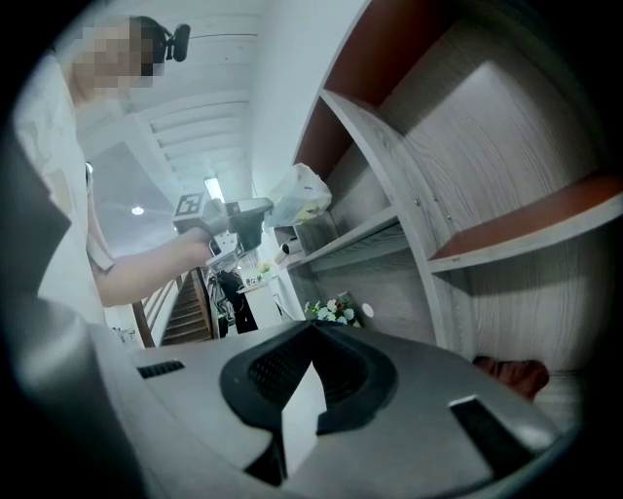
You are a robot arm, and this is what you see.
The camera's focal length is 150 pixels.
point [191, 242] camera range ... 20 centimeters
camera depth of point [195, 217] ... 21 centimeters
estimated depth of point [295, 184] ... 24 centimeters
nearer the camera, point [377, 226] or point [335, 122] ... point [377, 226]
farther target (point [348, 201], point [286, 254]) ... point [286, 254]
